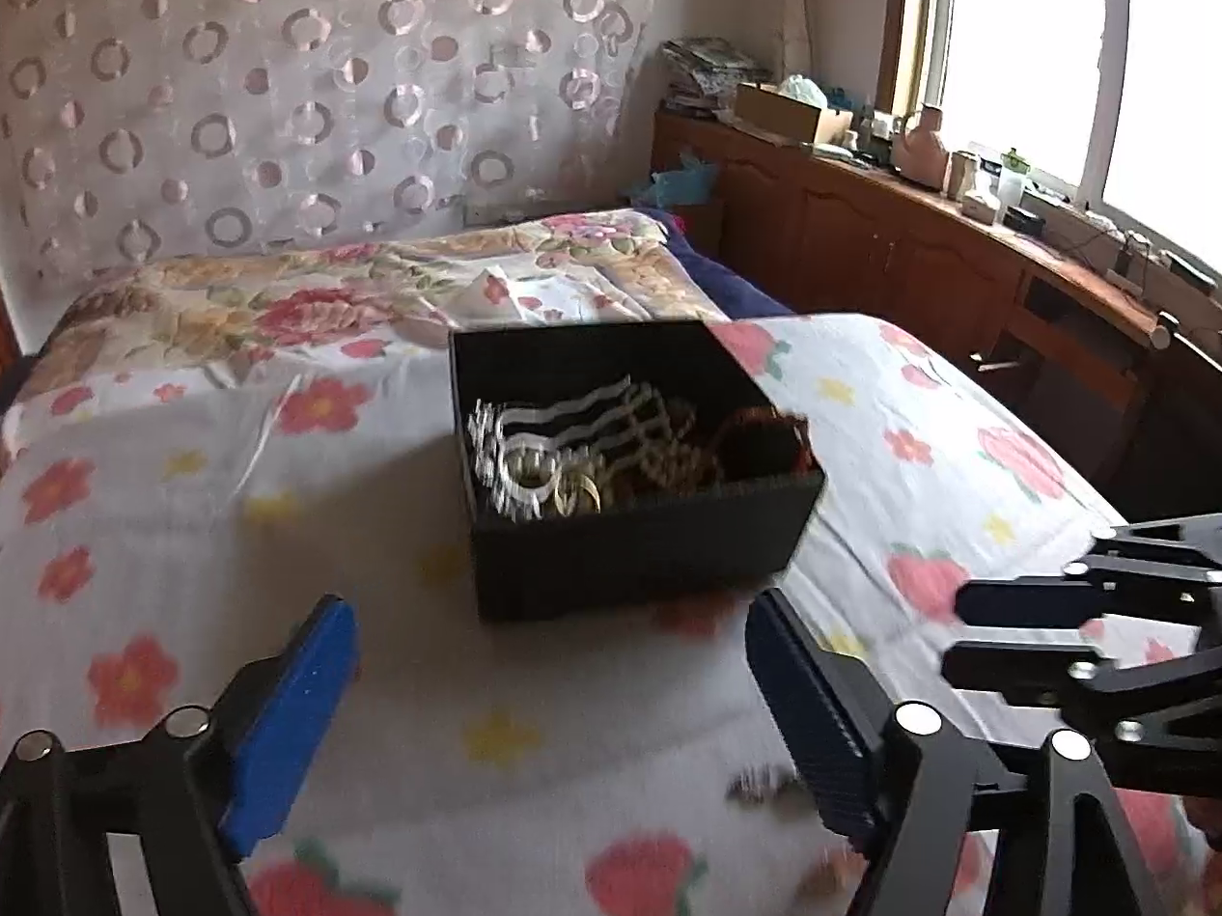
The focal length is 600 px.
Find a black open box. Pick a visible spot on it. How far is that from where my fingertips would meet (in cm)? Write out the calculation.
Where the fingertips would meet: at (551, 598), depth: about 13.1 cm
Black open box: at (632, 531), depth: about 18.9 cm
Ahead = object depth - fingertip depth = 18.9 - 13.1 = 5.8 cm
Right of the fingertips: about 2.6 cm
Down from the fingertips: about -0.6 cm
Distance = sqrt(ahead^2 + right^2 + down^2) = sqrt(5.8^2 + 2.6^2 + (-0.6)^2) = 6.4 cm
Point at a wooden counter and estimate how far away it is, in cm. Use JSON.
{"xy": [941, 241], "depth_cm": 112.9}
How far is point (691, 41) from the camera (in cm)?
183.9
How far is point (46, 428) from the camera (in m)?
0.620
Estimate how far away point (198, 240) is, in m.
1.638
